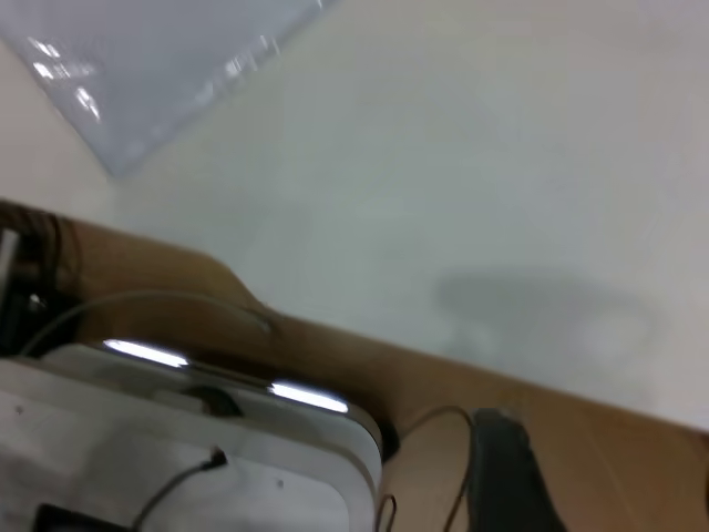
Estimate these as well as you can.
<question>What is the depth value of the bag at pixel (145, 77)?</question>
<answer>Its depth is about 18.5 in.</answer>
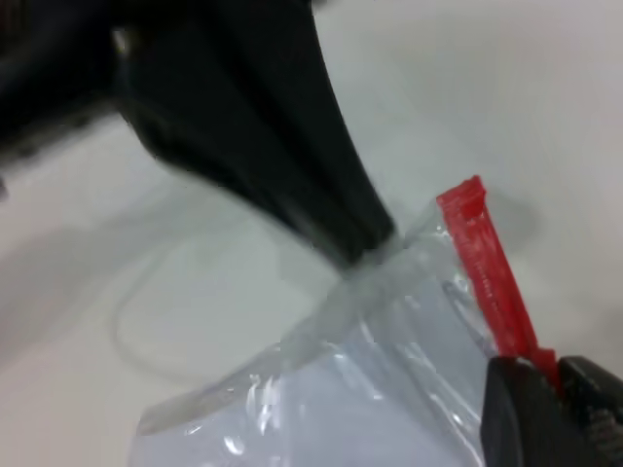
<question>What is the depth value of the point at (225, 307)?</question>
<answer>Its depth is about 11.0 in.</answer>
